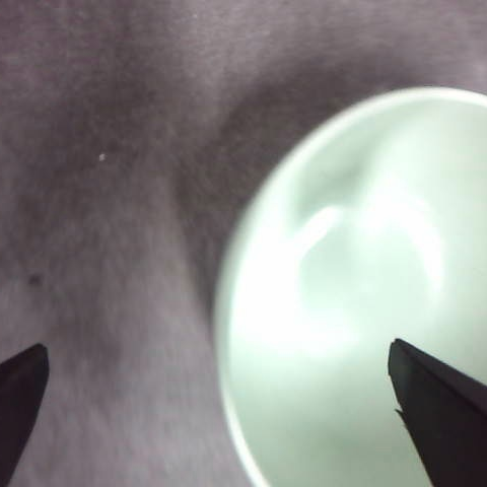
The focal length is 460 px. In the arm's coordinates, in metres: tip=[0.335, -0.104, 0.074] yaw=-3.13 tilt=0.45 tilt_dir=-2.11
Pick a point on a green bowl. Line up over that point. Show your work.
Green bowl: pixel (392, 228)
Going straight down, the gripper lands at: (222, 352)
Gap right in the image ~ 0.078 m
Gap up in the image ~ 0.037 m
Image right, in the arm's axes = (cos(yaw), sin(yaw)) = (cos(-3.13), sin(-3.13)) = (-1.000, -0.012)
Image up, in the arm's axes = (-sin(yaw), cos(yaw)) = (0.012, -1.000)
Move = gap right * image right + gap up * image up = 0.078 * (-1.000, -0.012) + 0.037 * (0.012, -1.000) = (-0.078, -0.038) m
Goal = tip + move = (0.335, -0.104) + (-0.078, -0.038) = (0.257, -0.142) m
Length of the move = sqrt((-0.078)**2 + (-0.038)**2) = 0.087 m
Already lined up (within 0.02 m)? 0.087 >= 0.02, so no
